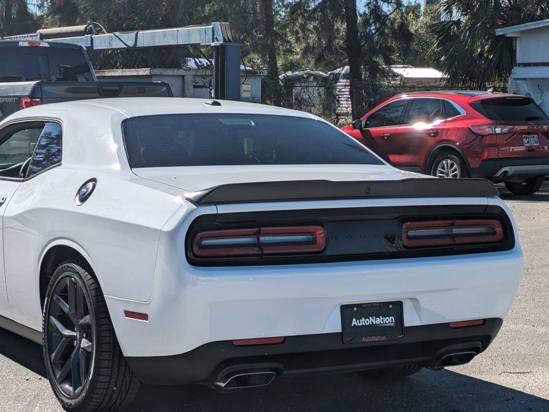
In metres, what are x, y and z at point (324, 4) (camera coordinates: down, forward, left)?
(-5.70, 28.26, -1.40)

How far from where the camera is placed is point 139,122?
5247mm

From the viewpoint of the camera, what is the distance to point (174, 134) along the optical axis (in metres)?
5.26

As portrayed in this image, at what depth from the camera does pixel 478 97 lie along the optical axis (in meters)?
15.3

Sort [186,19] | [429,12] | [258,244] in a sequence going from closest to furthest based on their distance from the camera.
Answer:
[258,244] → [186,19] → [429,12]

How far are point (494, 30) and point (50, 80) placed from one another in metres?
20.0

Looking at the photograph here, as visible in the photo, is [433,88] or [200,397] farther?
[433,88]

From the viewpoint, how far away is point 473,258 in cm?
461

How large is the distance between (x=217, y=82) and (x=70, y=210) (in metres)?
6.74

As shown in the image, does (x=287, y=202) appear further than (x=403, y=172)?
No

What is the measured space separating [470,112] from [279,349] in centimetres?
1143

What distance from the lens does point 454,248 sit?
4.63m

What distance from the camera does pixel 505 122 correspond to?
1491 cm

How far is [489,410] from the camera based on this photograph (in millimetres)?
5008

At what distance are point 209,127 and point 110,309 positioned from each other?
1.45m

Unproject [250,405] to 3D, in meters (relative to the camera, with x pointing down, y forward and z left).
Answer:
(1.02, 5.01, 0.12)

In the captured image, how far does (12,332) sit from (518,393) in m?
2.96

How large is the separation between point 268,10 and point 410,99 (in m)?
12.3

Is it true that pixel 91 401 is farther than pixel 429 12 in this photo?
No

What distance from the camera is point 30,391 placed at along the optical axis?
517 cm

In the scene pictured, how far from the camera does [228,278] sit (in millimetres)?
4058

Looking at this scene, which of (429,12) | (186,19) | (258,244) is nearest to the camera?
(258,244)

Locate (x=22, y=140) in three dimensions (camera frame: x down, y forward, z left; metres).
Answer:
(-0.41, 6.05, 1.56)
